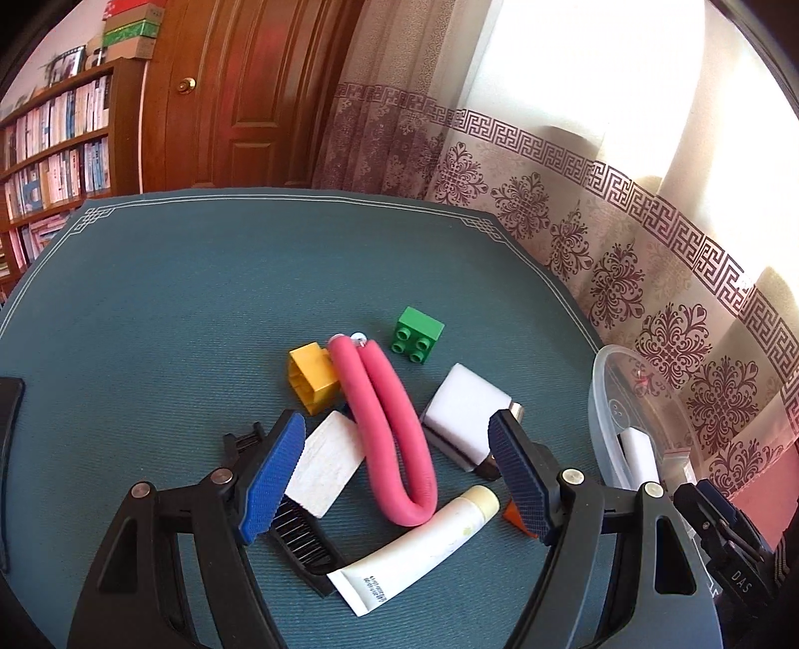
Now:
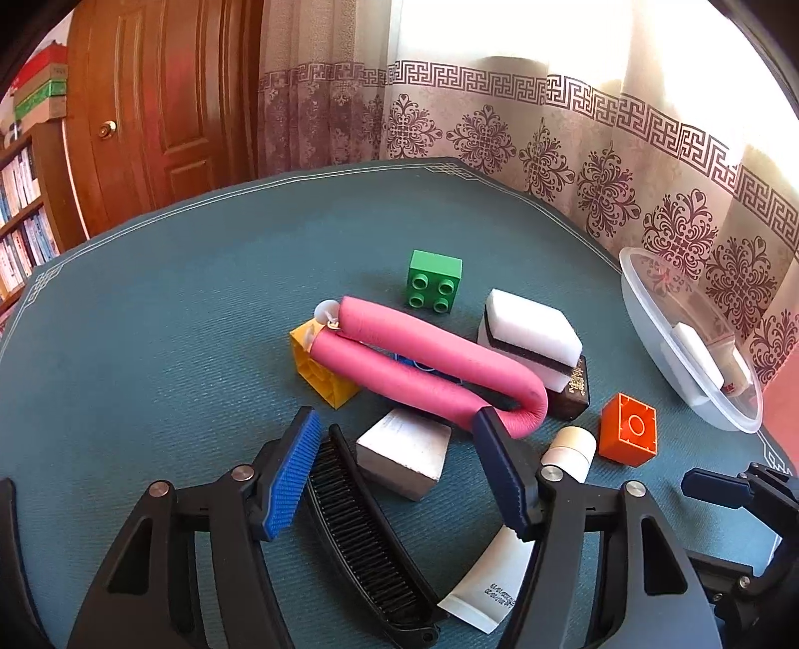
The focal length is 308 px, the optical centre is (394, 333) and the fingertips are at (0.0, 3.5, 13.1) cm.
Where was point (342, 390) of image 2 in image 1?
[319, 403]
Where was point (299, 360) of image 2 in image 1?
[292, 372]
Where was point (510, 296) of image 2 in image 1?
[465, 377]
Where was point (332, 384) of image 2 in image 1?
[314, 397]
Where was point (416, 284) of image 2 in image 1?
[400, 335]
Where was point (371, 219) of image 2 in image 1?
[391, 261]
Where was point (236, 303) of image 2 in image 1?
[257, 304]
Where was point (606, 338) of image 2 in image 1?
[556, 424]
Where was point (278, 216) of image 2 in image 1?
[314, 234]
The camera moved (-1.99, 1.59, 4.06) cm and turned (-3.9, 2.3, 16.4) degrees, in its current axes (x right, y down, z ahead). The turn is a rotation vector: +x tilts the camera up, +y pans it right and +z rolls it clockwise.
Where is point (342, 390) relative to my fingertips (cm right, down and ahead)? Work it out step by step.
In image 1: (319, 403)
Lens distortion: too large to triangulate
Depth by eye ≈ 14.1 cm
Right of the camera = (x - centre x) * depth / focal length = (342 - 394) * 14.1 / 308 = -2.4 cm
Down from the camera = (y - centre y) * depth / focal length = (390 - 333) * 14.1 / 308 = 2.6 cm
Offset = (right, down, depth) - fingertips = (-2.4, 2.6, 14.1) - (0.0, 3.5, 13.1) = (-2.4, -0.9, 1.0) cm
If I closed now, would that point be between the fingertips? maybe
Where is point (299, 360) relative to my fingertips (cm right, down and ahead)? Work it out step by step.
In image 1: (292, 372)
Lens distortion: too large to triangulate
Depth by eye ≈ 14.4 cm
Right of the camera ≈ -4.6 cm
Down from the camera ≈ 1.3 cm
Offset = (right, down, depth) - fingertips = (-4.6, 1.3, 14.4) - (0.0, 3.5, 13.1) = (-4.6, -2.2, 1.3) cm
If I closed now, would that point be between the fingertips? no
